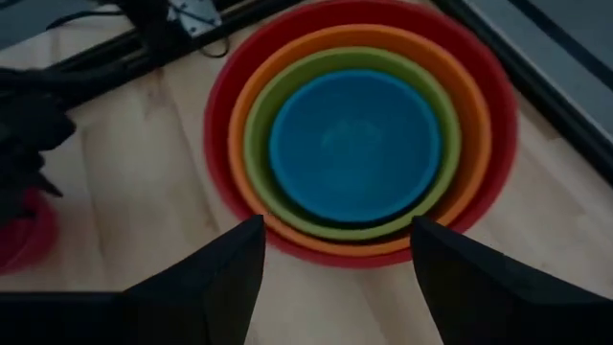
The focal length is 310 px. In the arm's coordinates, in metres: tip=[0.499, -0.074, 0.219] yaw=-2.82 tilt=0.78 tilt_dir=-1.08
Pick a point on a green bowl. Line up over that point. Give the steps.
Green bowl: pixel (348, 57)
Where the gripper would land: (350, 267)
Error right in the image ≈ 0.007 m
Error up in the image ≈ 0.204 m
Image right, in the arm's axes = (cos(yaw), sin(yaw)) = (cos(-2.82), sin(-2.82)) = (-0.949, -0.316)
Image up, in the arm's axes = (-sin(yaw), cos(yaw)) = (0.316, -0.949)
Move = error right · image right + error up · image up = 0.007 · (-0.949, -0.316) + 0.204 · (0.316, -0.949) = (0.058, -0.196) m
New position = tip + move = (0.499, -0.074) + (0.058, -0.196) = (0.557, -0.270) m
Distance to move = √(0.058² + (-0.196)²) = 0.204 m
Lined up before the move (within 0.02 m)? 0.204 ≥ 0.02, so no
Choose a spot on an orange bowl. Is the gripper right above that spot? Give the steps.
Orange bowl: pixel (395, 39)
Where the gripper would land: (350, 267)
Error right in the image ≈ 0.052 m
Error up in the image ≈ 0.209 m
Image right, in the arm's axes = (cos(yaw), sin(yaw)) = (cos(-2.82), sin(-2.82)) = (-0.949, -0.316)
Image up, in the arm's axes = (-sin(yaw), cos(yaw)) = (0.316, -0.949)
Move = error right · image right + error up · image up = 0.052 · (-0.949, -0.316) + 0.209 · (0.316, -0.949) = (0.017, -0.215) m
New position = tip + move = (0.499, -0.074) + (0.017, -0.215) = (0.516, -0.289) m
Distance to move = √(0.017² + (-0.215)²) = 0.216 m
Lined up (within 0.02 m)? 0.216 ≥ 0.02, so no
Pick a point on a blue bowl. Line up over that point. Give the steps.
Blue bowl: pixel (354, 149)
Where the gripper would land: (350, 267)
Error right in the image ≈ 0.008 m
Error up in the image ≈ 0.121 m
Image right, in the arm's axes = (cos(yaw), sin(yaw)) = (cos(-2.82), sin(-2.82)) = (-0.949, -0.316)
Image up, in the arm's axes = (-sin(yaw), cos(yaw)) = (0.316, -0.949)
Move = error right · image right + error up · image up = 0.008 · (-0.949, -0.316) + 0.121 · (0.316, -0.949) = (0.031, -0.117) m
New position = tip + move = (0.499, -0.074) + (0.031, -0.117) = (0.530, -0.191) m
Distance to move = √(0.031² + (-0.117)²) = 0.121 m
Lined up before the move (within 0.02 m)? 0.121 ≥ 0.02, so no
